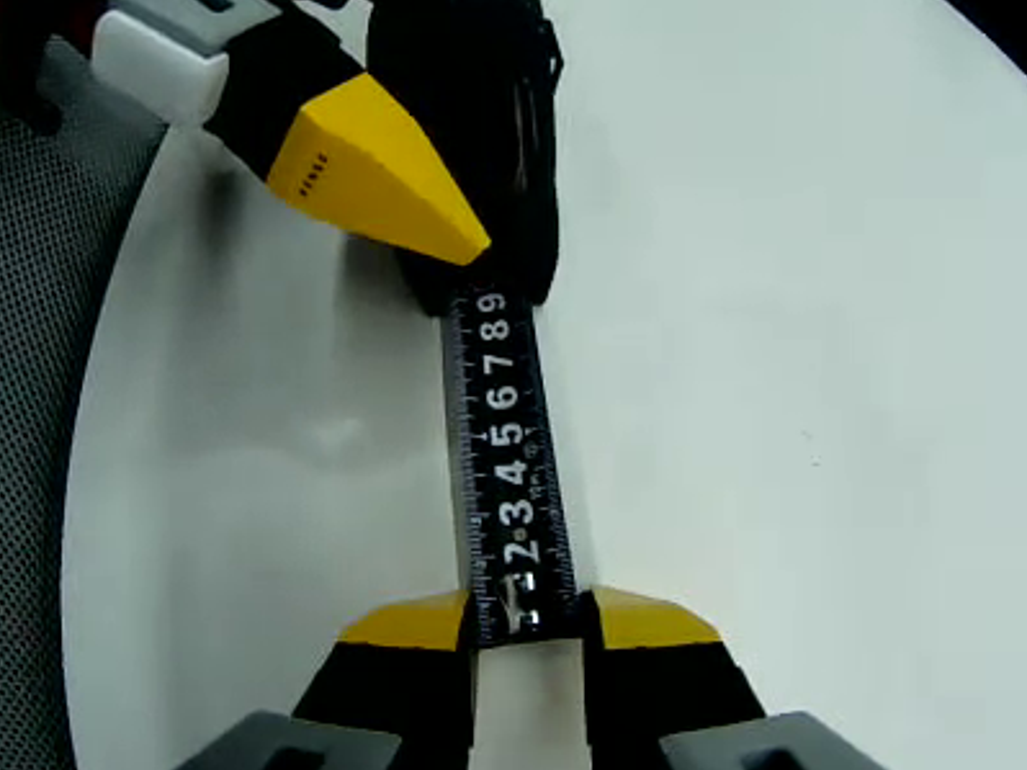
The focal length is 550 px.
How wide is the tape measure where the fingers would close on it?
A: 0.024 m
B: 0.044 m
A
